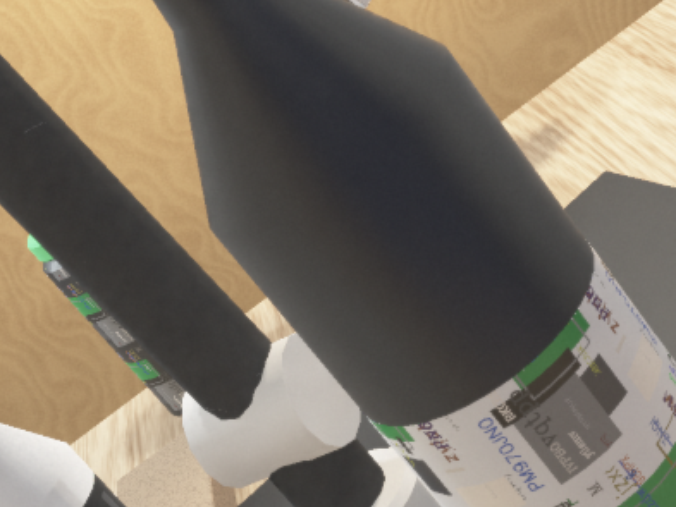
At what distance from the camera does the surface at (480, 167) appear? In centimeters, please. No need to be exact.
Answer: Roughly 42 cm
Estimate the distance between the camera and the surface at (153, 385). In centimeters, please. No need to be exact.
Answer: Roughly 95 cm
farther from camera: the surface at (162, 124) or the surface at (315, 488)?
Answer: The surface at (162, 124)
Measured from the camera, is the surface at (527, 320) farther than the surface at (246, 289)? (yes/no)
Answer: No
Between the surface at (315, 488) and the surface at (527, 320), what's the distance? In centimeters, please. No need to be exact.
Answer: Roughly 25 cm
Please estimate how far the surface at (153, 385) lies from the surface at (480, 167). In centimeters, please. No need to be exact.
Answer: Roughly 56 cm
